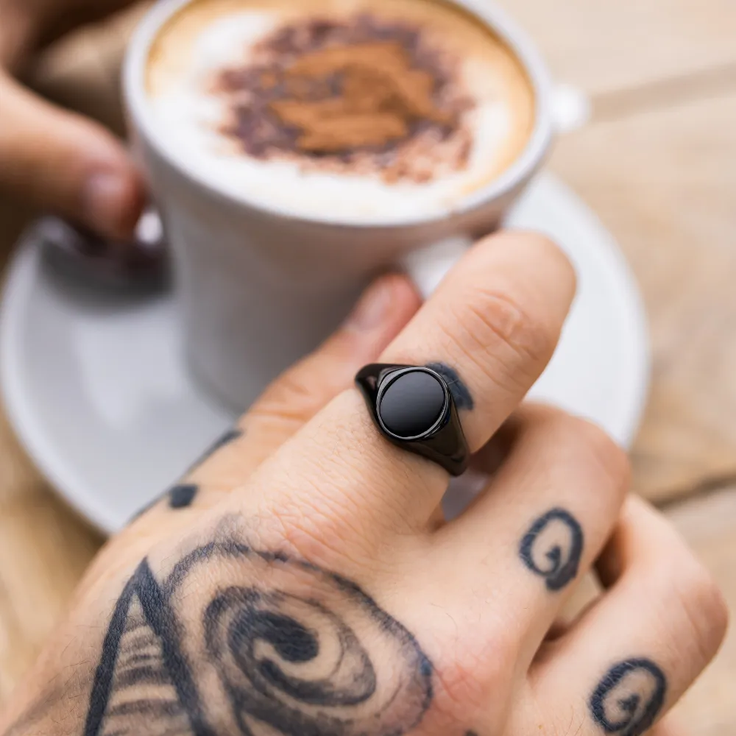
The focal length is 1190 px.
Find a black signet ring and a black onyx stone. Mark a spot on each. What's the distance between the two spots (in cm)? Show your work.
Black signet ring: pixel (416, 412), depth ≈ 18.7 cm
Black onyx stone: pixel (412, 404), depth ≈ 18.7 cm
Gap across the image ≈ 0.1 cm
Depth gap = 18.7 - 18.7 = 0.0 cm
Total distance = sqrt(gap across the image^2 + depth gap^2) = sqrt(0.1^2 + 0.0^2) = 0.1 cm
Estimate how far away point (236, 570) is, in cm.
18.3
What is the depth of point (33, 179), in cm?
26.2
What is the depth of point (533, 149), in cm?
22.8
